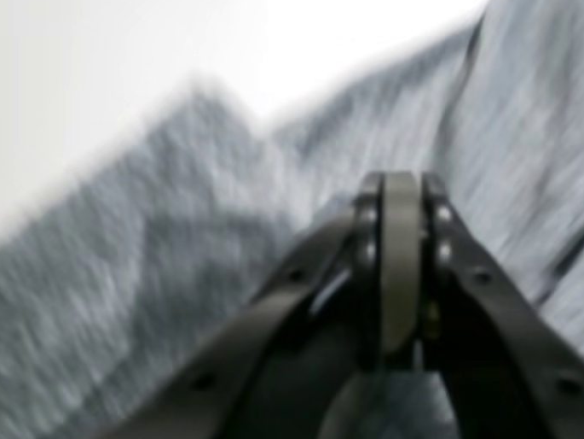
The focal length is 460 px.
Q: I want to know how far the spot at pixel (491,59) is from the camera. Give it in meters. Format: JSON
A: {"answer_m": 0.17}
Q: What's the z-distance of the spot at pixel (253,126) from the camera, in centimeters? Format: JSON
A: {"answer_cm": 17}
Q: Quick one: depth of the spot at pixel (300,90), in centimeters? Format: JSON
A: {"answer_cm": 17}
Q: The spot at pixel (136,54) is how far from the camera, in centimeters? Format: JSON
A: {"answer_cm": 17}
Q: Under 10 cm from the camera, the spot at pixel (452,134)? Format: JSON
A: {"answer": false}
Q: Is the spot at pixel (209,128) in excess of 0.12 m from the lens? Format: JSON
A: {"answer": true}
